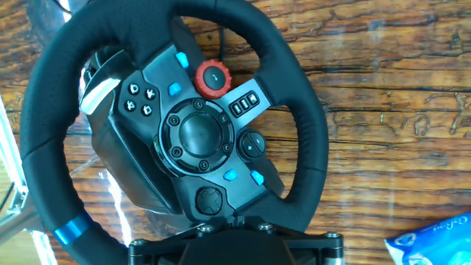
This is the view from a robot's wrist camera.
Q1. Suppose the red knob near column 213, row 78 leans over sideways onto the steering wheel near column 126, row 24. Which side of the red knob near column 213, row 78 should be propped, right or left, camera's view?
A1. Left.

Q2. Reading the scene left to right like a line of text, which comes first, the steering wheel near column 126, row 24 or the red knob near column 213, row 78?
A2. The steering wheel.

